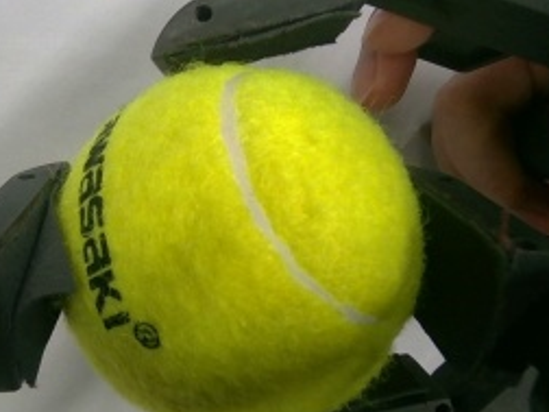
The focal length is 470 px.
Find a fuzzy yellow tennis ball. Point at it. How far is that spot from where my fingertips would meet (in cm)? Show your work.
Where the fingertips would meet: pixel (228, 204), depth: about 10.8 cm
Fuzzy yellow tennis ball: pixel (240, 247), depth: about 5.6 cm
Forward = object depth - fingertip depth = 5.6 - 10.8 = -5.2 cm
Right of the fingertips: about -0.1 cm
Down from the fingertips: about 0.7 cm
Total distance = sqrt(forward^2 + right^2 + down^2) = sqrt((-5.2)^2 + (-0.1)^2 + 0.7^2) = 5.2 cm
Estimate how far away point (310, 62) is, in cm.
17.5
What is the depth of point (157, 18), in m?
0.159
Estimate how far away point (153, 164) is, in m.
0.063
